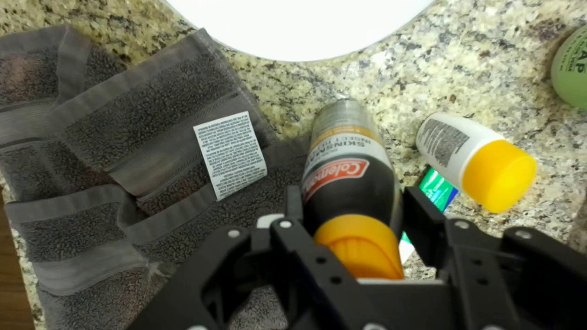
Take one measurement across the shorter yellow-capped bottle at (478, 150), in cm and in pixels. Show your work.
Real size ≈ 4.1 cm
Edge pixels: (454, 185), (493, 131)
Apparent size = sqrt((493 - 454)^2 + (185 - 131)^2) = 67 px
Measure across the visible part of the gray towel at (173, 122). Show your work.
Real size ≈ 13.3 cm
Edge pixels: (93, 168), (242, 83)
Apparent size = sqrt((242 - 93)^2 + (168 - 83)^2) = 172 px
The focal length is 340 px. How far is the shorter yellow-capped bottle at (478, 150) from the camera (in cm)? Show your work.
Depth = focal length * real size / apparent size = 340 * 4.1 / 67 = 20.8 cm
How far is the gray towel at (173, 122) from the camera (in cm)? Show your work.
Depth = focal length * real size / apparent size = 340 * 13.3 / 172 = 26.3 cm
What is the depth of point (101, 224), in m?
0.30
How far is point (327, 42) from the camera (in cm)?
27.0
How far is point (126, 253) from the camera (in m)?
0.32
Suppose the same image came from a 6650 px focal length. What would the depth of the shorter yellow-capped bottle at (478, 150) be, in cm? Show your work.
Depth = focal length * real size / apparent size = 6650 * 4.1 / 67 = 406.9 cm
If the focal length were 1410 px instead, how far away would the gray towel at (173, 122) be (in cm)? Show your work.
Depth = focal length * real size / apparent size = 1410 * 13.3 / 172 = 109.0 cm
